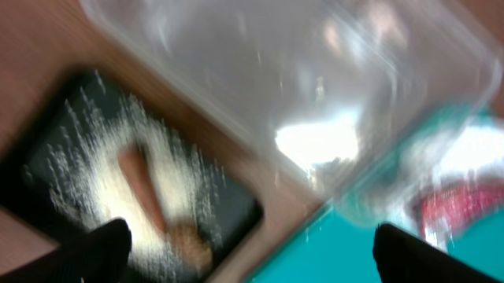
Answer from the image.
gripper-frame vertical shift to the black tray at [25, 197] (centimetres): down 12.4
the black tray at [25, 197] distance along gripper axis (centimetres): 17.6
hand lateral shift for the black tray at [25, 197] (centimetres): left 27.7
